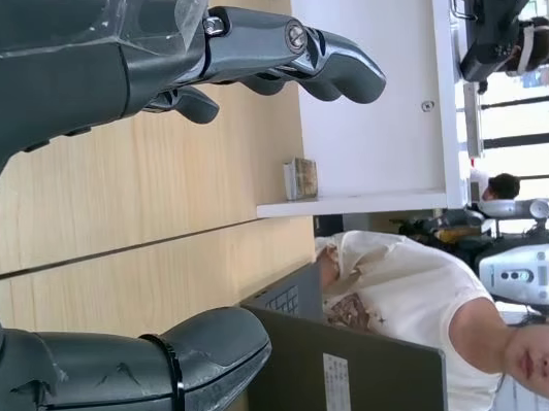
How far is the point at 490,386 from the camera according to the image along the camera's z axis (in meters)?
0.85

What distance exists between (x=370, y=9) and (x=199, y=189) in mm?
403

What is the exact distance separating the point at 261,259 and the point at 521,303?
5.719ft

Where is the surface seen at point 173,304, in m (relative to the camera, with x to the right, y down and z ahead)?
(-0.097, 0.095, 0.427)

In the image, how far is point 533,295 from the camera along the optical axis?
1893 millimetres

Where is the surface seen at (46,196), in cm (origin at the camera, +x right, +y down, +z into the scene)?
(-15.9, -0.6, 30.6)

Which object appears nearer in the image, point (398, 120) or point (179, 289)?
point (179, 289)

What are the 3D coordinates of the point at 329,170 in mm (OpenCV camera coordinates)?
(87, -56, 716)

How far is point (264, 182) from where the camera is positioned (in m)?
0.61

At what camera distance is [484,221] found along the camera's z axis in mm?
2164

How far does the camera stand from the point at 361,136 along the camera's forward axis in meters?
0.69

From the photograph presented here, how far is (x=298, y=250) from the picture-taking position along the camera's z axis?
696mm

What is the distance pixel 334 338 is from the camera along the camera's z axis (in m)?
0.42

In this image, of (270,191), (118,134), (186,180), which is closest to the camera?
(118,134)

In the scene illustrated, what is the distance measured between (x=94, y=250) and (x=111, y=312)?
2.09 inches

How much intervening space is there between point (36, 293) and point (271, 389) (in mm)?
295

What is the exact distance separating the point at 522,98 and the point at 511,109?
0.540 ft

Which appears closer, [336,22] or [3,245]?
[3,245]

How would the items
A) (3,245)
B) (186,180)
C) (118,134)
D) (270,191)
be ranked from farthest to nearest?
1. (270,191)
2. (186,180)
3. (118,134)
4. (3,245)

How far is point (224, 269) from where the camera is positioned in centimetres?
51.0

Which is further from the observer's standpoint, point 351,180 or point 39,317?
point 351,180

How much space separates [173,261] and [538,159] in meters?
5.64

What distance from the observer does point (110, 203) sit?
361mm
